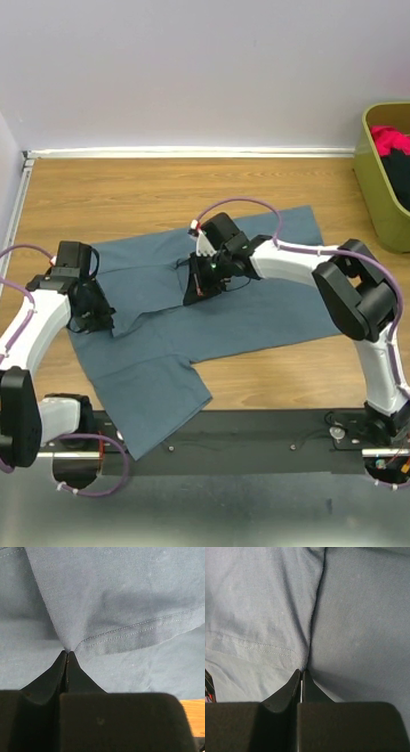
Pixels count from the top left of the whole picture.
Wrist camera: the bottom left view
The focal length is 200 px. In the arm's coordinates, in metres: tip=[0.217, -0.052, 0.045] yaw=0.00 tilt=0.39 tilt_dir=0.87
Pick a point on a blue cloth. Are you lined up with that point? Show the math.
Blue cloth: at (66, 643)
Spot straight below the gripper: (60, 632)
Offset right in the image: about 0.005 m
Offset up in the image: about -0.012 m
Image right, in the arm's axes = (cos(yaw), sin(yaw)) = (cos(0.00), sin(0.00)) = (1.000, 0.000)
Image up, in the arm's axes = (-sin(yaw), cos(yaw)) = (0.000, 1.000)
Move = offset right * image right + offset up * image up = 0.005 * (1.000, 0.000) + (-0.012) * (0.000, 1.000) = (0.005, -0.012) m
Goal = tip + move = (0.217, -0.052) + (0.005, -0.012) = (0.222, -0.064) m
Distance to move = sqrt(0.005^2 + (-0.012)^2) = 0.013 m
Lined up (within 0.02 m)? 0.013 < 0.02, so yes
